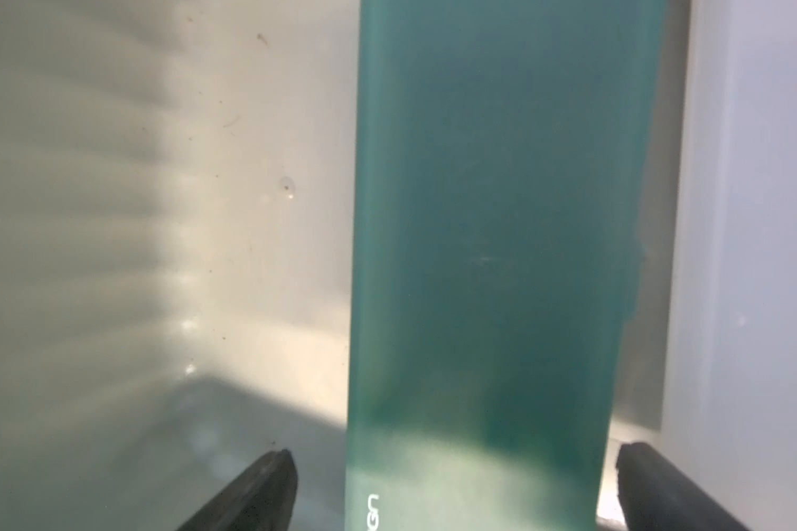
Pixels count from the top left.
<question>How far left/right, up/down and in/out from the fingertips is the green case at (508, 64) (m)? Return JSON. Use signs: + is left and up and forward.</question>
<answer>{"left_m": -0.013, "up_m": 0.092, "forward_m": 0.032}</answer>
